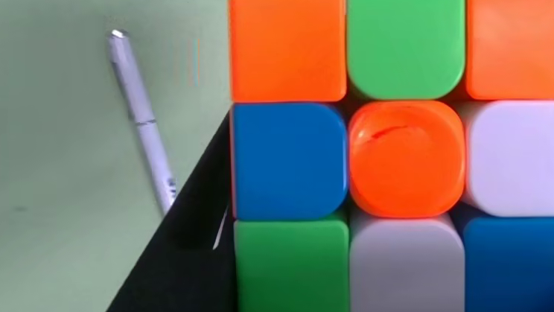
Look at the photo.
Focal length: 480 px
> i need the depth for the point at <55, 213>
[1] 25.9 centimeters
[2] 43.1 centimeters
[1] 25.9 centimeters
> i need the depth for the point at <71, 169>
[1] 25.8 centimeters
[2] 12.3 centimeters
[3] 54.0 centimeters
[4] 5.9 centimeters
[1] 25.8 centimeters
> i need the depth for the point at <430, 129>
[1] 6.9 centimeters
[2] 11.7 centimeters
[1] 6.9 centimeters
